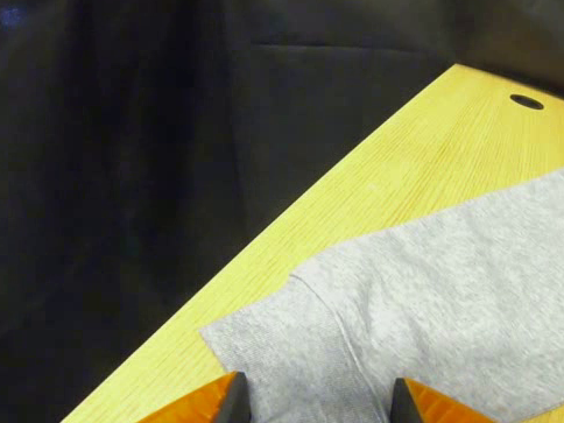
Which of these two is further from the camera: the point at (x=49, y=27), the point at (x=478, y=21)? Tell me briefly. The point at (x=478, y=21).
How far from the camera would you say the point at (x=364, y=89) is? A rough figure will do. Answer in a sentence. I'd say 23 inches.
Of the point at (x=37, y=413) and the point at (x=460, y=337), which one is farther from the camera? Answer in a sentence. The point at (x=37, y=413) sits farther back.
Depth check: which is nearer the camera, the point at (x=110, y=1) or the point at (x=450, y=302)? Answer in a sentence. The point at (x=450, y=302) is nearer.
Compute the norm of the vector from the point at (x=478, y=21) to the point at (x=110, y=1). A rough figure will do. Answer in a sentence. My estimate is 21 inches.
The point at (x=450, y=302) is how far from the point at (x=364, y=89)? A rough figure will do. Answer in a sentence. They're about 20 inches apart.
